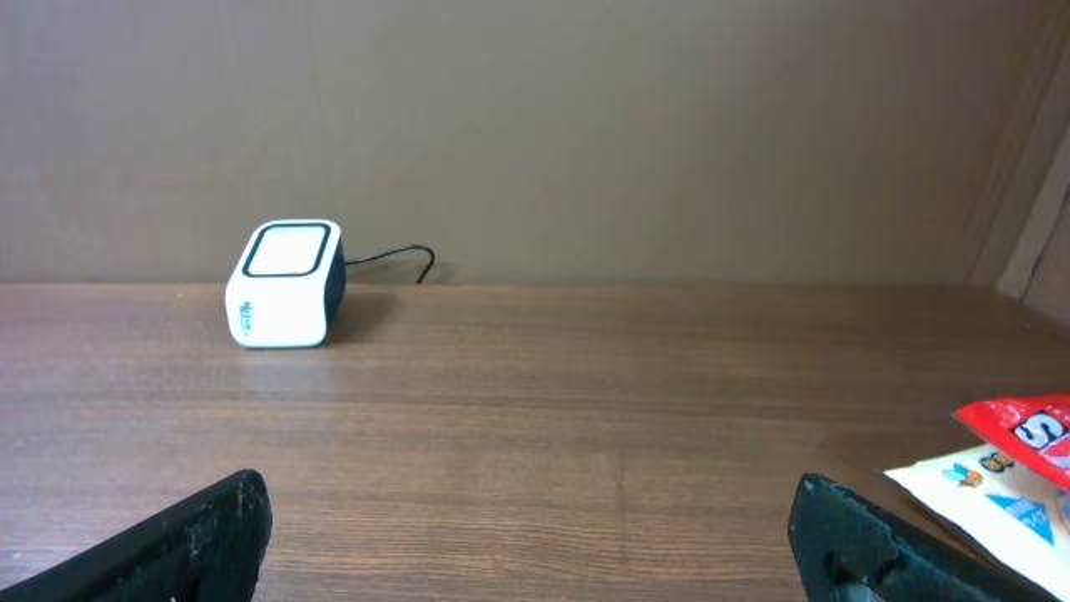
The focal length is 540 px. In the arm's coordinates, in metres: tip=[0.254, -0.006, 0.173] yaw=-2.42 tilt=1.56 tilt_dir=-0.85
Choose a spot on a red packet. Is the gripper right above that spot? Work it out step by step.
Red packet: at (1024, 423)
Going straight down, the gripper lands: below the picture
Error right in the picture ≈ 0.259 m
Error up in the picture ≈ 0.158 m
Picture right, in the arm's axes = (cos(yaw), sin(yaw)) = (cos(-2.42), sin(-2.42)) = (-0.751, -0.661)
Picture up, in the arm's axes = (-sin(yaw), cos(yaw)) = (0.661, -0.751)
Move = error right × picture right + error up × picture up = 0.259 × (-0.751, -0.661) + 0.158 × (0.661, -0.751) = (-0.090, -0.290) m
Target = tip + move = (0.254, -0.006) + (-0.090, -0.290) = (0.164, -0.296) m
Distance to move = √((-0.090)² + (-0.290)²) = 0.304 m
Lined up (within 0.02 m)? 0.304 ≥ 0.02, so no
